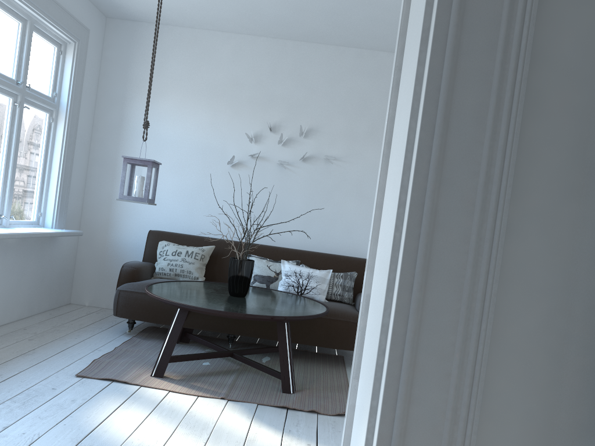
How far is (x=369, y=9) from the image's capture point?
13.2 ft

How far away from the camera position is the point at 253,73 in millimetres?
4959

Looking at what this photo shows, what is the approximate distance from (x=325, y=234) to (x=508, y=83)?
4053mm

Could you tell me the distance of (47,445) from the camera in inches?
86.2

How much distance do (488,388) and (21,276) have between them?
160 inches

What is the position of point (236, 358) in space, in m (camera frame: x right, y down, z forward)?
(-0.43, 0.89, 3.63)

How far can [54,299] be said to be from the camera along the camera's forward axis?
15.5 ft

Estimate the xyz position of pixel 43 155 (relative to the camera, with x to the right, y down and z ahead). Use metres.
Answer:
(-2.14, -0.65, 4.33)

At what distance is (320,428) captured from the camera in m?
2.78

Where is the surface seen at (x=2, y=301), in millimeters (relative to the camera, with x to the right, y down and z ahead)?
(-2244, 523, 3920)

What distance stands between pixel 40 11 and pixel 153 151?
1.55m

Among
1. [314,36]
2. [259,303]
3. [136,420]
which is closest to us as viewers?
[136,420]

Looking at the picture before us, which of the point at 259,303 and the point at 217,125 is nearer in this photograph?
the point at 259,303

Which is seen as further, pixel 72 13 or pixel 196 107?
pixel 196 107

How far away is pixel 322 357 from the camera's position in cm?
427

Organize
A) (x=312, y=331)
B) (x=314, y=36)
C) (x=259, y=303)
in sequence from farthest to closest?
1. (x=314, y=36)
2. (x=312, y=331)
3. (x=259, y=303)

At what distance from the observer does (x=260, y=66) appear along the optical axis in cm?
496

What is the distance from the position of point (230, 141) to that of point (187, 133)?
432 millimetres

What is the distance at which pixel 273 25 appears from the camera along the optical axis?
463 cm

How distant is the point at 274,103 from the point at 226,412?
10.1 ft

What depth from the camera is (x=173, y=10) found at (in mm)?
4603

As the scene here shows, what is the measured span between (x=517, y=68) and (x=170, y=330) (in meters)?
2.82

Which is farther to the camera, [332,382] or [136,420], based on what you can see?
[332,382]
